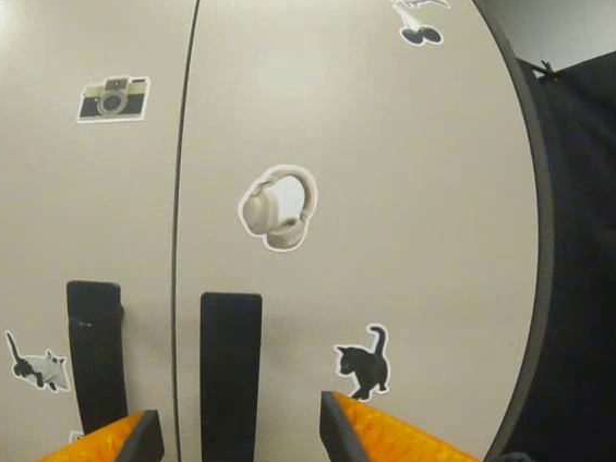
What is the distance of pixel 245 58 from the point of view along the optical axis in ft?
0.69

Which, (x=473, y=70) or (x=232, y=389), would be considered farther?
(x=473, y=70)

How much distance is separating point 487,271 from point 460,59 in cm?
18.9

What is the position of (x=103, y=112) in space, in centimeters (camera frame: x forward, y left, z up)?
(19.2, 13.2, 9.5)

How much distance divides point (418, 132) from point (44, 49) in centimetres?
29.8

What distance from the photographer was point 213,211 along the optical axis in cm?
20.1

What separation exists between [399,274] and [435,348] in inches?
2.61

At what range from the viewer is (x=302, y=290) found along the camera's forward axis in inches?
8.16

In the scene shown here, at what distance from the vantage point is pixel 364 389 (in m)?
0.21

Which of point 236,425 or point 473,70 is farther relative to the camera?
point 473,70

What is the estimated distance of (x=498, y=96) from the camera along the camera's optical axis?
0.24 metres

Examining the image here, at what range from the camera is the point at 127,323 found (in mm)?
190

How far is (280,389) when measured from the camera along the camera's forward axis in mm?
201

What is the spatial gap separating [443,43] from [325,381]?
305 mm

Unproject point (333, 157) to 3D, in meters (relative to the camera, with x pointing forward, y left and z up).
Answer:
(0.214, -0.017, 0.052)

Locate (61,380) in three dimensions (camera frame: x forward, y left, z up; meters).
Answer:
(0.176, 0.167, -0.118)

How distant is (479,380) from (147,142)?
0.30 m

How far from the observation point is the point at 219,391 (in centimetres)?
17.3

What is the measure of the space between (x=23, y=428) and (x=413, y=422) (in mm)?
312

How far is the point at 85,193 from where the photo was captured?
18.8cm
